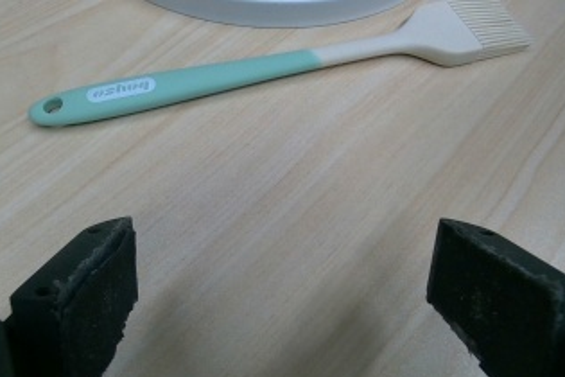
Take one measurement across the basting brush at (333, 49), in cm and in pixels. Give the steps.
Physical size: about 19.0 cm
Opposite edges: (62, 92), (515, 22)
Apparent size = sqrt((515 - 62)^2 + (92 - 22)^2) = 458 px
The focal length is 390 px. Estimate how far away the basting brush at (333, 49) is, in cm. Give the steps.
Depth = focal length * physical size / apparent size = 390 * 19.0 / 458 = 16.2 cm
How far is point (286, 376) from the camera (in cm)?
10.8
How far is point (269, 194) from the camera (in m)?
0.132
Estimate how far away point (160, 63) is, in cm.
15.5
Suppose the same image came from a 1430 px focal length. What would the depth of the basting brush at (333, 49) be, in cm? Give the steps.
Depth = focal length * physical size / apparent size = 1430 * 19.0 / 458 = 59.3 cm
